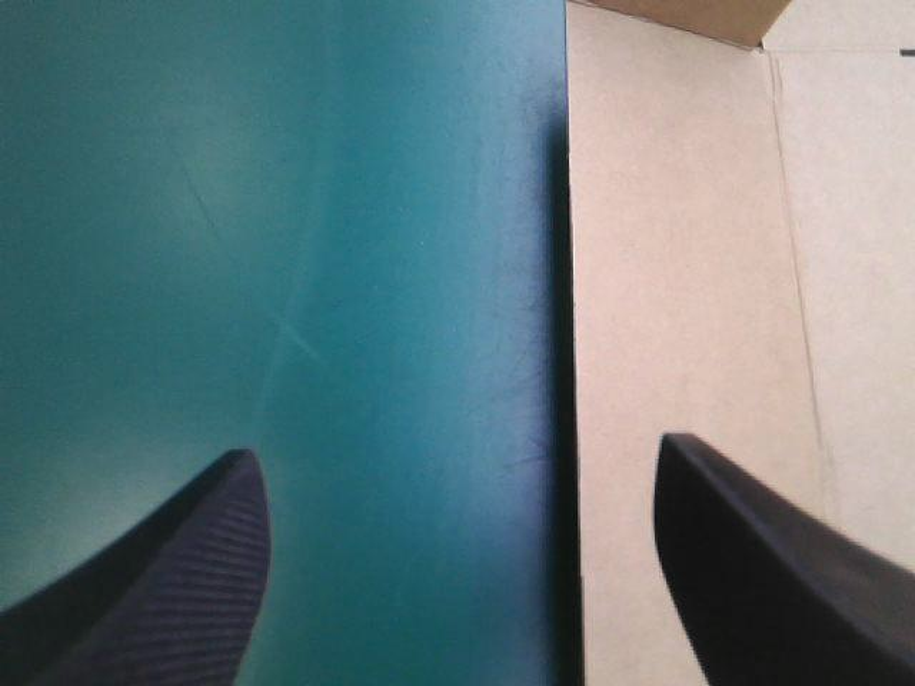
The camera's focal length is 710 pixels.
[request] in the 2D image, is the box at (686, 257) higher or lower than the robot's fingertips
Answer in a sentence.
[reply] In the 2D image, the box at (686, 257) appears higher than the robot's fingertips.
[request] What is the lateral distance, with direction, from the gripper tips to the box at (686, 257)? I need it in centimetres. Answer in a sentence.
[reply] Seen from the wrist camera, the box at (686, 257) is offset from the fingertips by 9.5 cm to the right.
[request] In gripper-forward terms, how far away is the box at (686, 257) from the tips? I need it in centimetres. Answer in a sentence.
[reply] The box at (686, 257) lies ahead of the gripper tips, along the gripper axis, by 17.3 cm.
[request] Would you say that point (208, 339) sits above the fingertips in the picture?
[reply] Yes.
